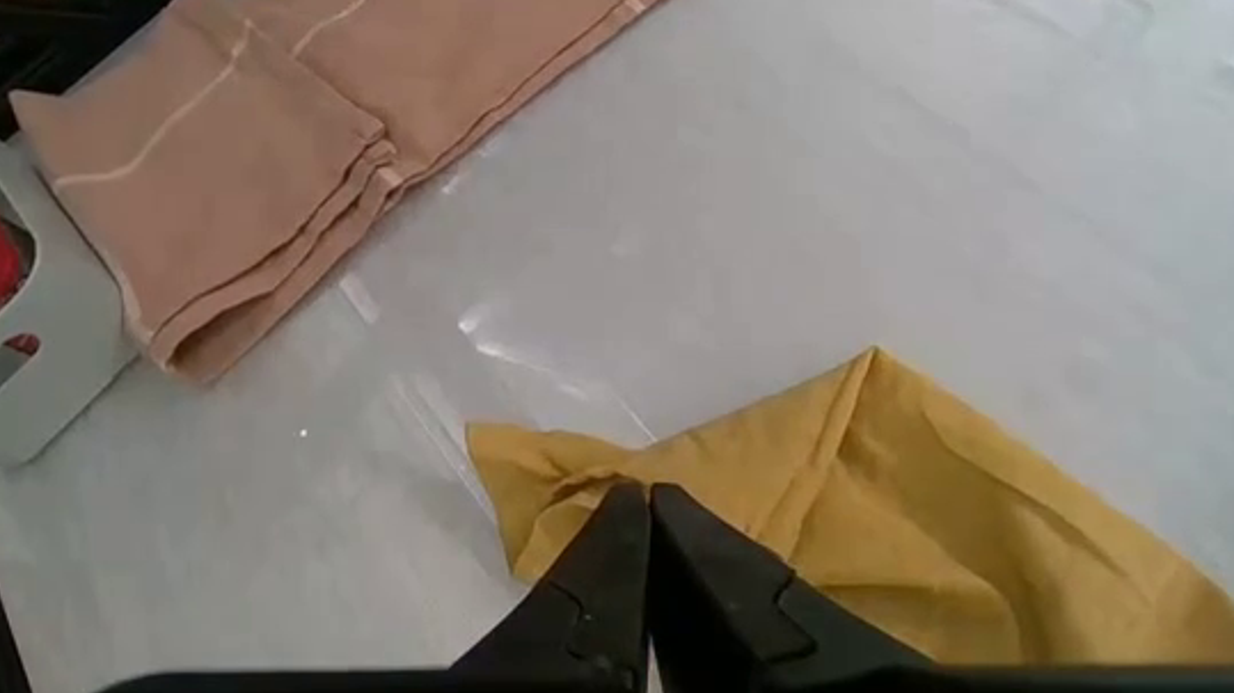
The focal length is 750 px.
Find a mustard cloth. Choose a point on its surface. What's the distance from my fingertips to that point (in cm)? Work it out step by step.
Where the fingertips would meet: pixel (653, 518), depth ≈ 10.9 cm
Mustard cloth: pixel (912, 524), depth ≈ 28.5 cm
Ahead = object depth - fingertip depth = 28.5 - 10.9 = 17.6 cm
Right of the fingertips ≈ 11.7 cm
Down from the fingertips ≈ 3.3 cm
Distance = √(ahead² + right² + down²) = √(17.6² + 11.7² + 3.3²) = 21.4 cm
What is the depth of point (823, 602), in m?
0.070
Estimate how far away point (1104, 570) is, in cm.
25.5
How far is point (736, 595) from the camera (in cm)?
7.1
